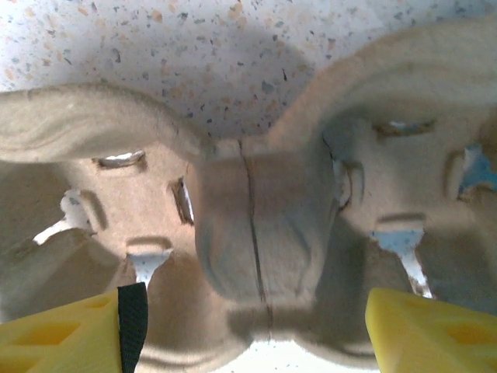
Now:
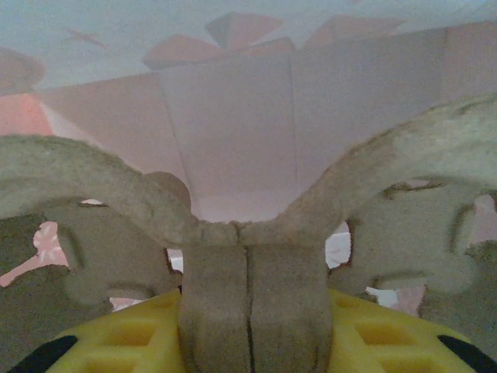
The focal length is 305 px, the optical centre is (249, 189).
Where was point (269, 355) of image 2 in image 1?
moved
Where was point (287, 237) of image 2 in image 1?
moved
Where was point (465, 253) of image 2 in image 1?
moved
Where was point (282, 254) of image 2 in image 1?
moved
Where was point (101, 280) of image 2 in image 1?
moved
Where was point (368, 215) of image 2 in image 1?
moved
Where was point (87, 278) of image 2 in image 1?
moved
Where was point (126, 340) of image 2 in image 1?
on the gripper
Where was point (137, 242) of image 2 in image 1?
moved
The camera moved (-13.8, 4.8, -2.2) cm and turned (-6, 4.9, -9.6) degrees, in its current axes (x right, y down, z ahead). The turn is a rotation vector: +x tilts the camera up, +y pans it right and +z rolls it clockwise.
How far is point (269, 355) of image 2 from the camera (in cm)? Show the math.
Match in image 1: it moved, so can't triangulate
Depth by eye: about 6.3 cm
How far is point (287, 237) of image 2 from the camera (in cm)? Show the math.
Match in image 1: it moved, so can't triangulate
Depth by eye: about 6.2 cm
